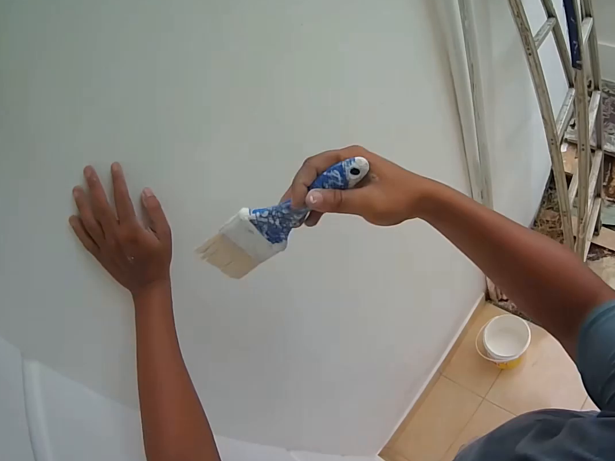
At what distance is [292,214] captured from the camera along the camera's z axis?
0.34 meters

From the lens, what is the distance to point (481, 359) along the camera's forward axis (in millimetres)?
1263

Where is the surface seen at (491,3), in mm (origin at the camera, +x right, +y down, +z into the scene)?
(459, -627, 715)

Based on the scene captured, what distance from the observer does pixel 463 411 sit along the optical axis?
123.4 centimetres

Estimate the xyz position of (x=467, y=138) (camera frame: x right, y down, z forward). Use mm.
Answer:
(402, -239, 817)

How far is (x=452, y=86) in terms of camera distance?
0.72 m

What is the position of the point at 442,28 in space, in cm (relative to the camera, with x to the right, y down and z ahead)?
(26.1, -43.0, 61.5)

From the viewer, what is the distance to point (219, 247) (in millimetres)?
375

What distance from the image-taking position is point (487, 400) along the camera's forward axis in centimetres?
122.6

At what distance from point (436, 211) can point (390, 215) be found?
0.145ft

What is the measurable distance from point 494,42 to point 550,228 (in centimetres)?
127.0

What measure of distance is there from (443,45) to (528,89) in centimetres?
74.7

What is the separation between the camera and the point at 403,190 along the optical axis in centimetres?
30.4

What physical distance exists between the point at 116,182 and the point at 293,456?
0.76 m

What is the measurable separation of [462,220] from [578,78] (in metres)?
0.74

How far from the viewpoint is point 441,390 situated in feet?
4.24

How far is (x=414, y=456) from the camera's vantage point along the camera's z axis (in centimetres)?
121.3
